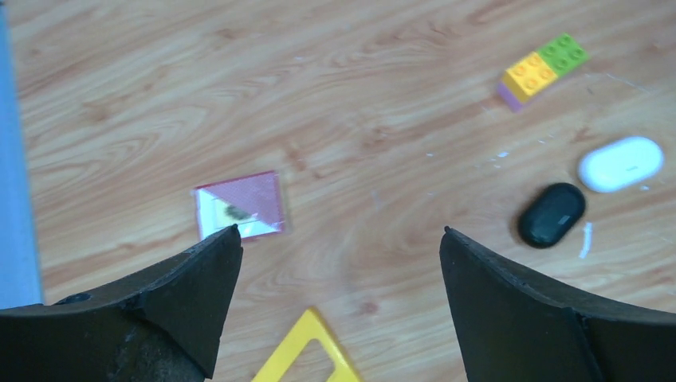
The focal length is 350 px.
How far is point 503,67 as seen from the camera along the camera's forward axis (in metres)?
0.351

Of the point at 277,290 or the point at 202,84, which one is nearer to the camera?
the point at 277,290

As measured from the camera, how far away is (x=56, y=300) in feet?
1.248

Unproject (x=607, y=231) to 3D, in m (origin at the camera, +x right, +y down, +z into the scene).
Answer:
(0.238, 0.033, 0.309)

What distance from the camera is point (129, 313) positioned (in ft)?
0.228

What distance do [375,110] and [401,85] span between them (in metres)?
0.038

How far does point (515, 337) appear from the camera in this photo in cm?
8.7

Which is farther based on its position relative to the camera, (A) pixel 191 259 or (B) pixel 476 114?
(B) pixel 476 114

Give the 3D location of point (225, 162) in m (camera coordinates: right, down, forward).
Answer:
(-0.130, -0.035, 0.378)

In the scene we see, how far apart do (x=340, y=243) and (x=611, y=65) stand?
31.9 cm

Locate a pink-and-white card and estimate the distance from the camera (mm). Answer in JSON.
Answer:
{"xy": [239, 205], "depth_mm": 346}

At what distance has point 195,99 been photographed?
39.8 centimetres

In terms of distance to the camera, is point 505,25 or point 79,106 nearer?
point 505,25

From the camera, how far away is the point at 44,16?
0.455 metres

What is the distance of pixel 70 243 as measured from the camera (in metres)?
0.389

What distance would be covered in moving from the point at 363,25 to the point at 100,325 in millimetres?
391

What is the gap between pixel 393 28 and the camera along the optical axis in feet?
1.235

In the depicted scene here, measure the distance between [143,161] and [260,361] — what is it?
0.257m
